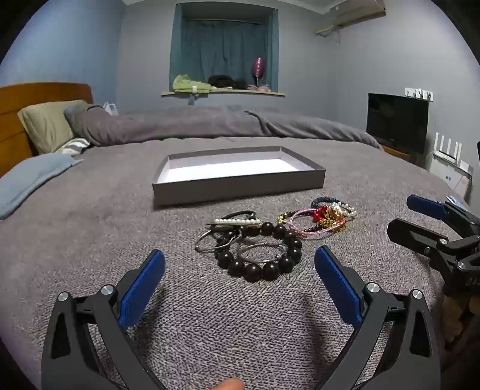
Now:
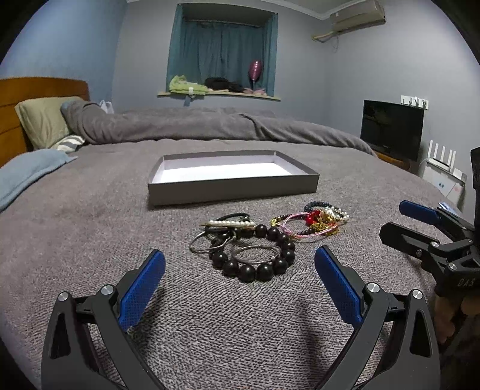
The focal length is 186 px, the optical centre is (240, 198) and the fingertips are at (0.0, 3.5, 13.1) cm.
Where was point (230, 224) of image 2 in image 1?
[235, 222]
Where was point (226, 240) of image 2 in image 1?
[231, 239]
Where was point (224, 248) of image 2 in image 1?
[229, 247]
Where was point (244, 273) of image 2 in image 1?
[249, 272]
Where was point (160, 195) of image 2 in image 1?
[165, 195]
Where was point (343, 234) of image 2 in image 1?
[350, 230]
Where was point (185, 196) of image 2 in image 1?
[191, 195]
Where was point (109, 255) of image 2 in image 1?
[114, 257]
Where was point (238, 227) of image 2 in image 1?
[244, 225]
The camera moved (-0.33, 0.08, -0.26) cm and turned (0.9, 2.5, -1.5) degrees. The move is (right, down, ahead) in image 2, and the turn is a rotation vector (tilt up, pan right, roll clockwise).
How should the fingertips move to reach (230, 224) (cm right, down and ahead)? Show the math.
In image 1: (235, 222)
Lens distortion: small
With the camera's turn undone = (235, 222) rotated by (-0.9, -2.5, 1.5) degrees = (226, 225)
Disparity in x = 226 - 230 = -4 px, too small to triangulate
Depth ~ 19.9 cm
Right of the camera = (x - centre x) * depth / focal length = (230 - 240) * 19.9 / 186 = -1.1 cm
Down from the camera = (y - centre y) * depth / focal length = (224 - 198) * 19.9 / 186 = 2.8 cm
From the fingertips = (right, down, depth) - fingertips = (-1.1, 2.8, 19.9) - (0.0, 3.5, 13.1) = (-1.1, -0.7, 6.8) cm
Would the fingertips close on that exact spot? no
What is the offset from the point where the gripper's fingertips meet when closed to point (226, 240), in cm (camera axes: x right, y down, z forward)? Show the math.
In image 1: (231, 239)
Lens distortion: small
With the camera's turn undone = (231, 239) rotated by (-0.9, -2.5, 1.5) degrees = (222, 242)
Disparity in x = 222 - 226 = -4 px, too small to triangulate
Depth ~ 17.7 cm
Right of the camera = (x - centre x) * depth / focal length = (226 - 240) * 17.7 / 186 = -1.3 cm
Down from the camera = (y - centre y) * depth / focal length = (240 - 198) * 17.7 / 186 = 4.0 cm
From the fingertips = (right, down, depth) - fingertips = (-1.3, 4.0, 17.7) - (0.0, 3.5, 13.1) = (-1.3, 0.5, 4.6) cm
Would the fingertips close on that exact spot? no
